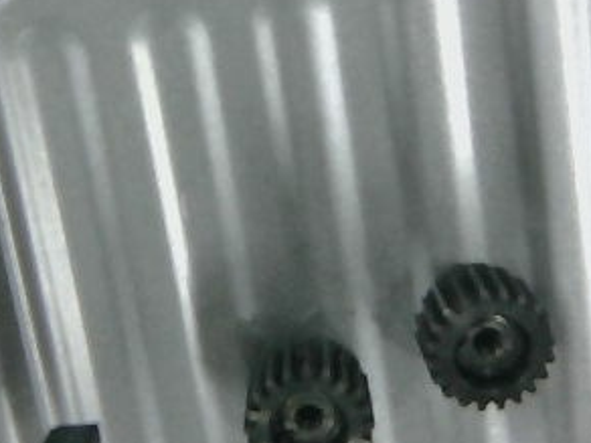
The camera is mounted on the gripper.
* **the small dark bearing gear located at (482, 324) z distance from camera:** 6 inches
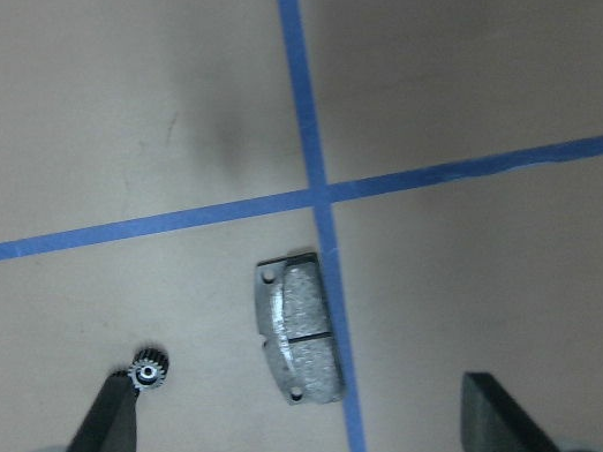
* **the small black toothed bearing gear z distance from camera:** 12 inches
